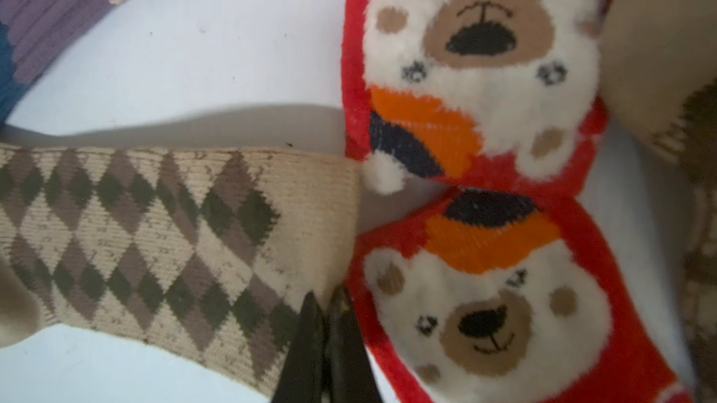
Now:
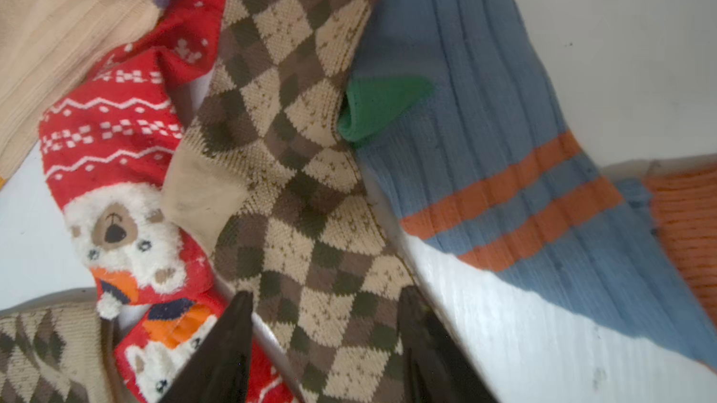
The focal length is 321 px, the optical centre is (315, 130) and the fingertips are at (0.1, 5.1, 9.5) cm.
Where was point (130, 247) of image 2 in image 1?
[521, 70]
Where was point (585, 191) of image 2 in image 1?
out of view
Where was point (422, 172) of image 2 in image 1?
out of view
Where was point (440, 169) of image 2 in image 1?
out of view
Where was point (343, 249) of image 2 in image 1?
out of view
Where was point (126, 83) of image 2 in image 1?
out of view
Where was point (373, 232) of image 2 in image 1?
out of view
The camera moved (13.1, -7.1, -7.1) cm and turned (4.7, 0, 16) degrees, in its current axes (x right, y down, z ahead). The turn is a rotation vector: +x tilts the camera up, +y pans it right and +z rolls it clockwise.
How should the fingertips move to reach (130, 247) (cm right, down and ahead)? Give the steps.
Match in image 1: (521, 70)
Lens distortion: small
With the camera's turn undone = (521, 70) rotated by (-4.7, 0, -16) degrees = (497, 43)
Shift in x = 497 - 130 = 367 px
Pixels from centre = 497 - 315 = 182 px
Depth = (focal length × move right - pixels from centre × move ahead) / shift = (321 × 13.1 - 182 × (-7.1)) / 367 = (4205.1 - (-1292.2)) / 367 = 5497.3 / 367 = 15.0 cm
Right of the camera ≈ -8.7 cm
Down from the camera ≈ 5.1 cm
Offset = (right, down, depth) - fingertips = (-8.7, 5.1, 15.0) - (0.1, 5.1, 9.5) = (-8.8, 0.0, 5.5) cm
Between the fingers? no
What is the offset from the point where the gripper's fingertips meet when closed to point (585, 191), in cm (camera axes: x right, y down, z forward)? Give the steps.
Match in image 1: out of view, so can't triangulate
Depth ≈ 11.9 cm
Right of the camera ≈ 10.0 cm
Down from the camera ≈ 2.1 cm
Offset = (right, down, depth) - fingertips = (10.0, 2.1, 11.9) - (0.1, 5.1, 9.5) = (9.9, -3.0, 2.4) cm
Between the fingers? no
